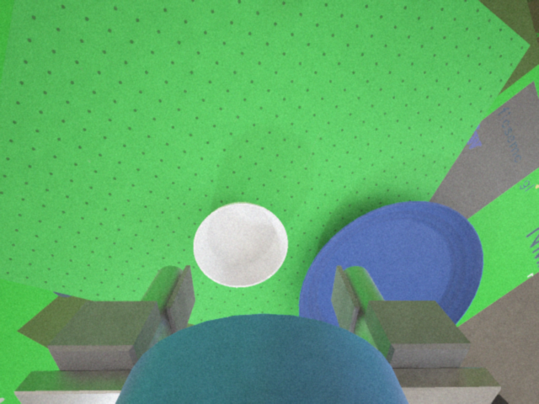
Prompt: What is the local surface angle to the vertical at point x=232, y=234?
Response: Approximately 90 degrees

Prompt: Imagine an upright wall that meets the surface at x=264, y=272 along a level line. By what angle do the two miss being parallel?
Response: Approximately 14 degrees

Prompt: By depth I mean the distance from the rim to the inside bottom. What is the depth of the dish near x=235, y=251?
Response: Approximately 18 millimeters

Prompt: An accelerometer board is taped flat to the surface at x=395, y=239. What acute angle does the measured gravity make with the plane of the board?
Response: Approximately 90 degrees

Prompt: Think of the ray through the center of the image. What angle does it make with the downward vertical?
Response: Approximately 20 degrees

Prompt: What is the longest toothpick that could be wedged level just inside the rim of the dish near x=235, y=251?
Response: Approximately 59 millimeters

